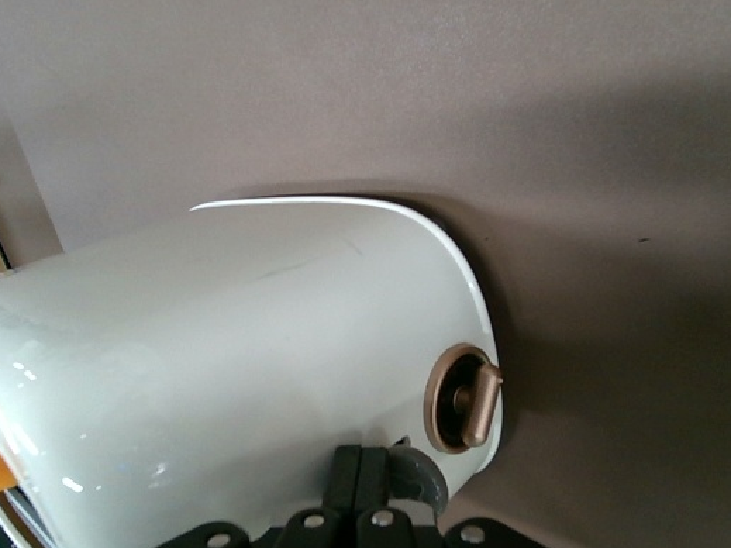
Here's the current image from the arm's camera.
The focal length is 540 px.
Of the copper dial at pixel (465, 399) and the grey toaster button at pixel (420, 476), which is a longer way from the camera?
the copper dial
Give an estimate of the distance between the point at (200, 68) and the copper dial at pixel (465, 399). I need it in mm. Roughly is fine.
232 mm
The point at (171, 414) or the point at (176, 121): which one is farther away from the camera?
the point at (176, 121)
